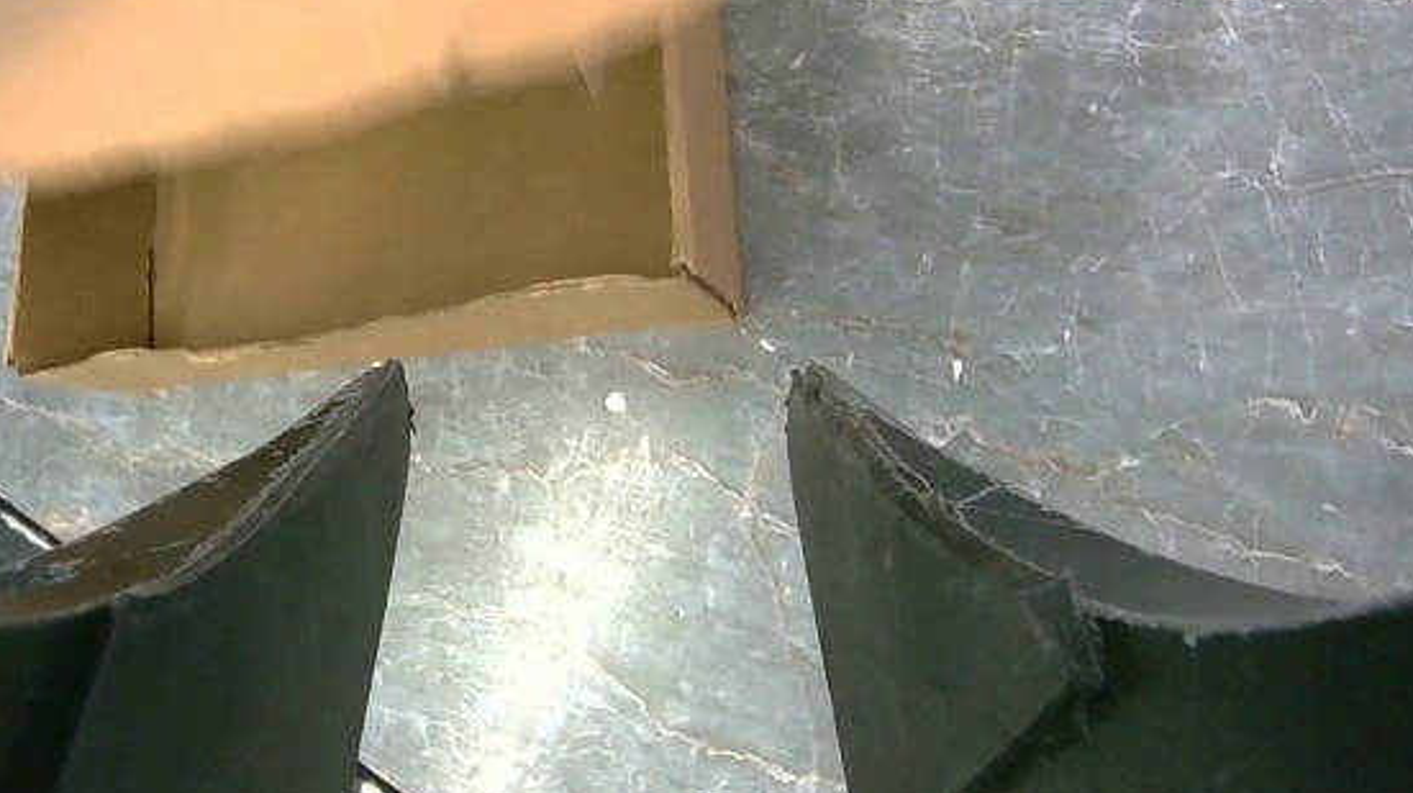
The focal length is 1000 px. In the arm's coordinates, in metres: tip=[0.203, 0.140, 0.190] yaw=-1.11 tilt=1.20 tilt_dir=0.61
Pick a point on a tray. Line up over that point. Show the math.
Tray: at (403, 237)
Where the gripper would land: (806, 485)
Gap right in the picture ≈ -0.148 m
Gap up in the picture ≈ 0.098 m
Picture right, in the arm's axes = (cos(yaw), sin(yaw)) = (cos(-1.11), sin(-1.11)) = (0.445, -0.896)
Picture up, in the arm's axes = (-sin(yaw), cos(yaw)) = (0.896, 0.445)
Move = gap right * picture right + gap up * picture up = -0.148 * (0.445, -0.896) + 0.098 * (0.896, 0.445) = (0.022, 0.176) m
Target = tip + move = (0.203, 0.140) + (0.022, 0.176) = (0.225, 0.316) m
Distance to move = sqrt(0.022^2 + 0.176^2) = 0.177 m
Already lined up (within 0.02 m)? 0.177 >= 0.02, so no
